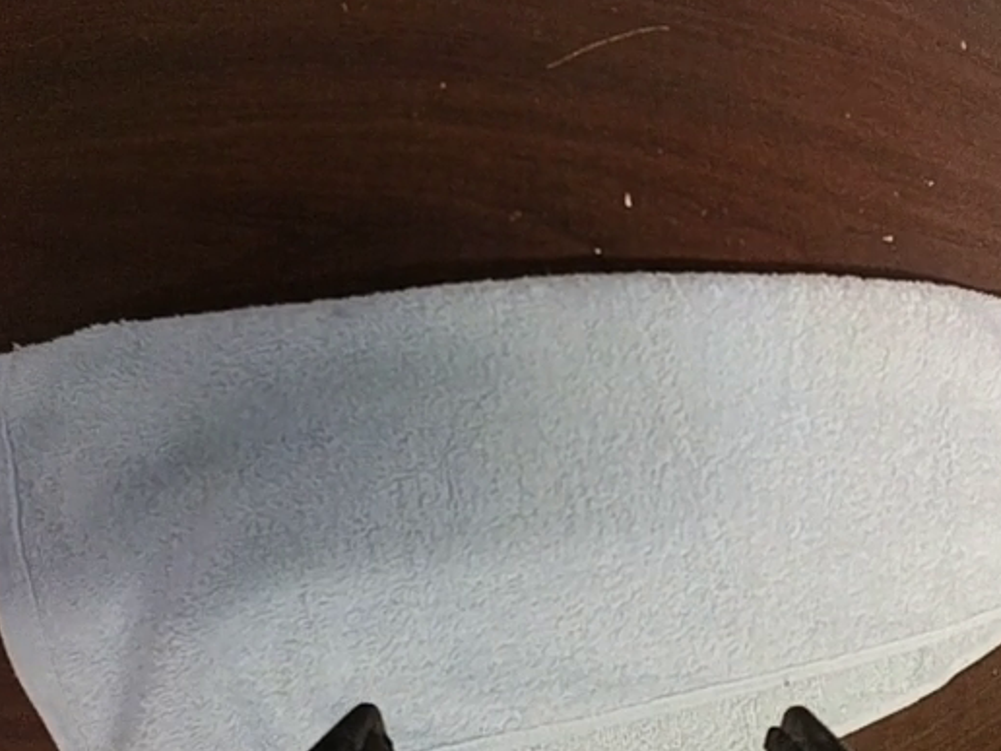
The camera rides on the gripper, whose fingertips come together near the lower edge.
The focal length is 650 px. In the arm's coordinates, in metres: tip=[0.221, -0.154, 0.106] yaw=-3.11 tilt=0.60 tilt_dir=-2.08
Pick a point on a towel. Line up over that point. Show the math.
Towel: pixel (581, 522)
Spot straight below the gripper: (472, 613)
Error right in the image ~ 0.033 m
Error up in the image ~ 0.027 m
Image right, in the arm's axes = (cos(yaw), sin(yaw)) = (cos(-3.11), sin(-3.11)) = (-1.000, -0.032)
Image up, in the arm's axes = (-sin(yaw), cos(yaw)) = (0.032, -1.000)
Move = error right * image right + error up * image up = 0.033 * (-1.000, -0.032) + 0.027 * (0.032, -1.000) = (-0.032, -0.028) m
New position = tip + move = (0.221, -0.154) + (-0.032, -0.028) = (0.189, -0.182) m
Length of the move = sqrt((-0.032)**2 + (-0.028)**2) = 0.043 m
Lined up already (within 0.02 m)? 0.043 >= 0.02, so no
